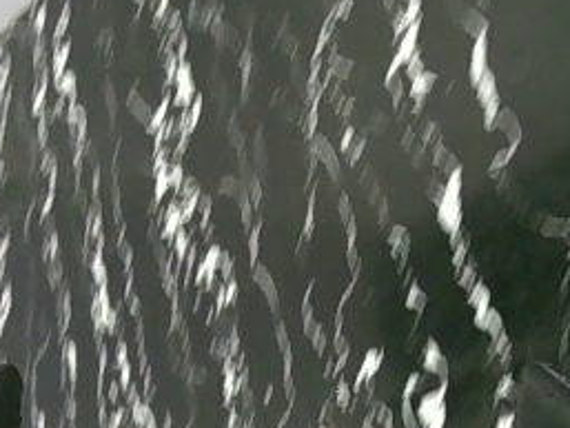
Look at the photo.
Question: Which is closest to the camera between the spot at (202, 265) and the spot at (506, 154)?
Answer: The spot at (506, 154) is nearer the lens.

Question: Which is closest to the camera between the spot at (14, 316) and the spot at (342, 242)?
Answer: The spot at (342, 242) is nearer the lens.

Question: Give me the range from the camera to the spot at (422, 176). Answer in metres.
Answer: It's about 0.471 meters away.

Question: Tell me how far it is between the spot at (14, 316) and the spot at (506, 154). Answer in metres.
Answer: I get 0.496 meters.

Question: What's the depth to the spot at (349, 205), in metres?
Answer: I'd estimate 0.505 meters.

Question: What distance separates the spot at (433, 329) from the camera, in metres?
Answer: Close to 0.452 meters.

